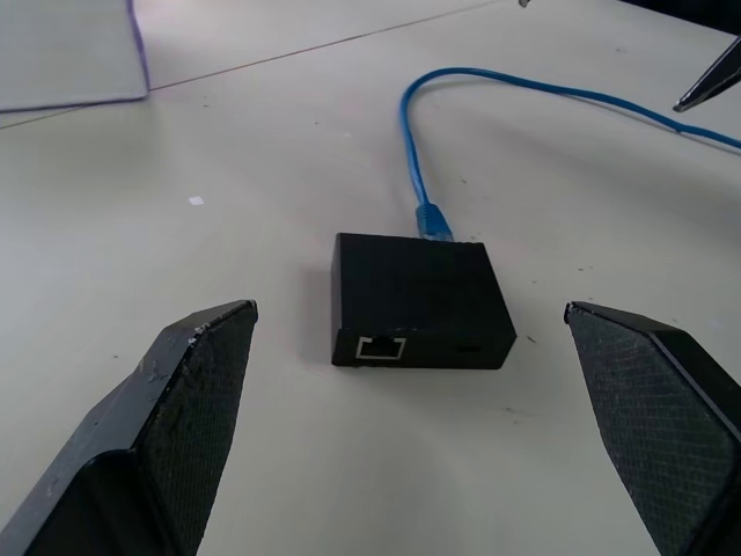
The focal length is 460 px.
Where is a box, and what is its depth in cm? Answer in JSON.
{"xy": [418, 299], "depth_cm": 14.4}
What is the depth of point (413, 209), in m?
0.20
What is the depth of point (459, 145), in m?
0.24
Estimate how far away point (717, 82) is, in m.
0.16
